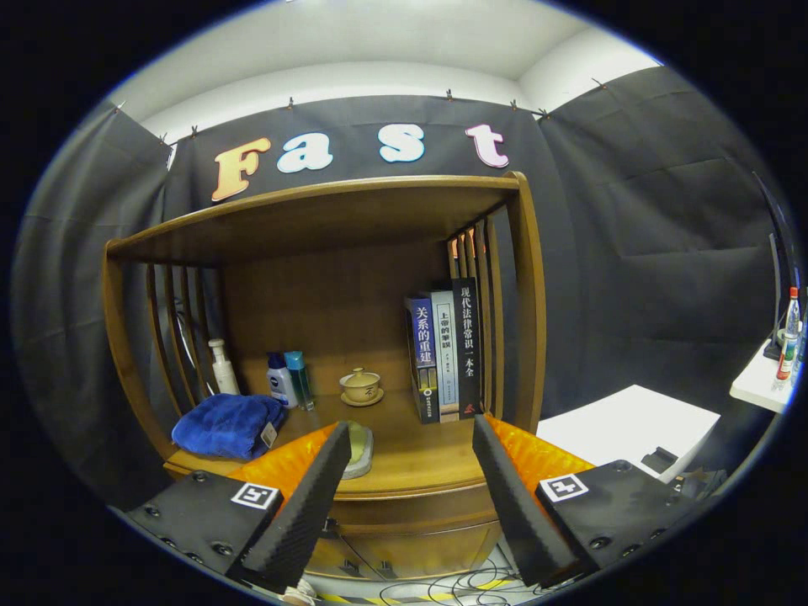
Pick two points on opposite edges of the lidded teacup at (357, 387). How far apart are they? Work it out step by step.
Physical size ≈ 8.9 cm
Edge pixels: (341, 387), (382, 387)
Size in pixels = 382 - 341 = 41 px
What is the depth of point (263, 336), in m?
0.622
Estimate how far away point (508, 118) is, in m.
0.979
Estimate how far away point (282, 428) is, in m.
0.462
